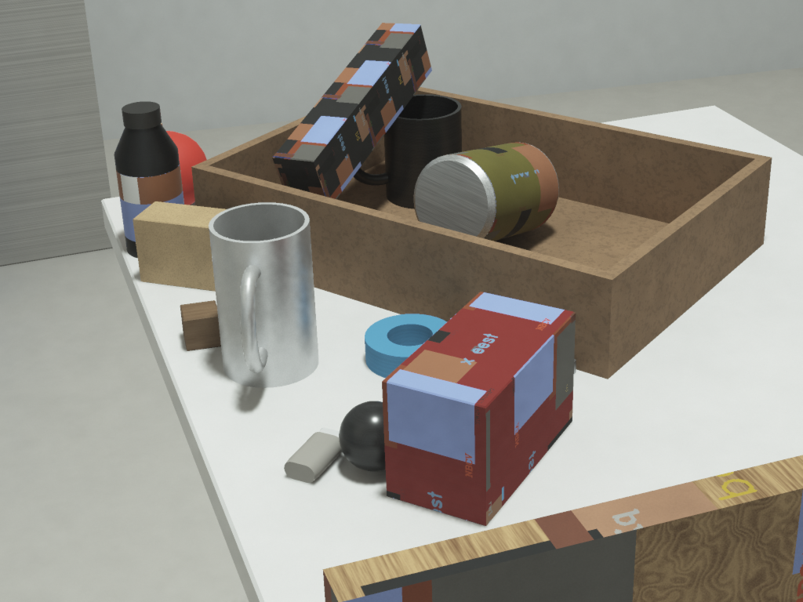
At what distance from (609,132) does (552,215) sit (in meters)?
0.085

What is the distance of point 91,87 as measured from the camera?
2.631 m

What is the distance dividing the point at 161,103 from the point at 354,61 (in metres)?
2.285

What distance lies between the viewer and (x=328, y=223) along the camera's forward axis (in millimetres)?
1031

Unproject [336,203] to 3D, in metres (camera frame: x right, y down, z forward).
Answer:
(-0.048, -0.073, 1.024)

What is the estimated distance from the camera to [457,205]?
1.047 metres

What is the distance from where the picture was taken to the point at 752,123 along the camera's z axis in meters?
3.324

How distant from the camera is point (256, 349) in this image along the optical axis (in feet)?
2.893

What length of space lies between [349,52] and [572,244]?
7.771 feet

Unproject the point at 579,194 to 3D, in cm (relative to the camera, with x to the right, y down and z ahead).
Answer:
(15.4, -9.3, 119.1)

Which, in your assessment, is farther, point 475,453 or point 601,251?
point 601,251

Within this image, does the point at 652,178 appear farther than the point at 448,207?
Yes

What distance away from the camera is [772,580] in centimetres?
55.1

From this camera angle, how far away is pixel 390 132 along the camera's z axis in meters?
1.174

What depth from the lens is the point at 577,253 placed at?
1.101 meters

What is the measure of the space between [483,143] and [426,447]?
507 millimetres

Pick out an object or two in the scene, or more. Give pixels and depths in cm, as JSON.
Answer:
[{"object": "plug", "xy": [314, 456], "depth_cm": 83.2}, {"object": "box", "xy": [355, 111], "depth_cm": 109.9}]

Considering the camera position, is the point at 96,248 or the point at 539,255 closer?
the point at 539,255
